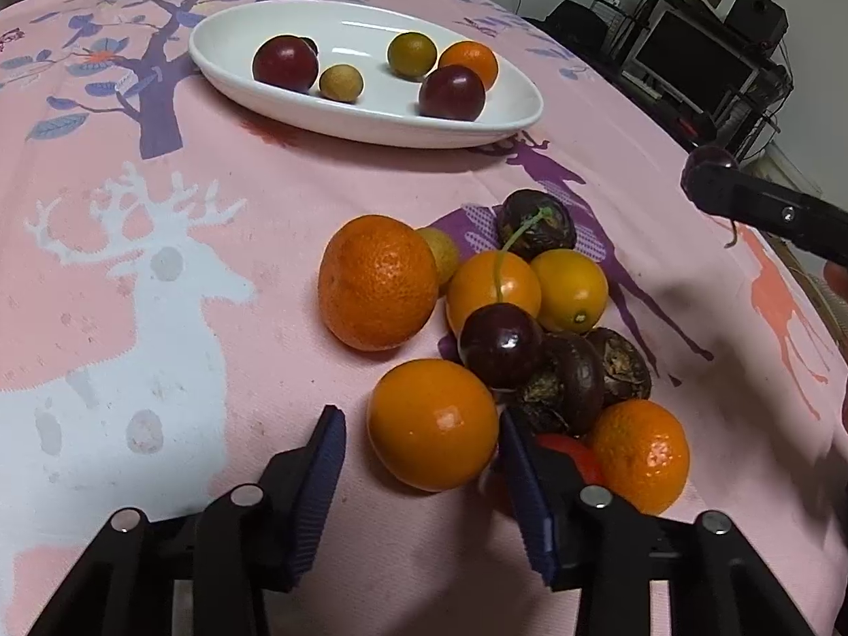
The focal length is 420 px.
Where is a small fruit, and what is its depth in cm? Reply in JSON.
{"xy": [433, 423], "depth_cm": 10.3}
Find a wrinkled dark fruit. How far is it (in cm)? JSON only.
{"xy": [554, 233], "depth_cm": 19.3}
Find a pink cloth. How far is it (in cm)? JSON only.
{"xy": [149, 368], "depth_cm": 11.4}
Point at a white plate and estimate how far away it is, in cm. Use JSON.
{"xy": [350, 33], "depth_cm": 30.6}
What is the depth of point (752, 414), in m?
0.192
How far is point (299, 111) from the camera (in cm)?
17.3
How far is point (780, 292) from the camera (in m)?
0.308
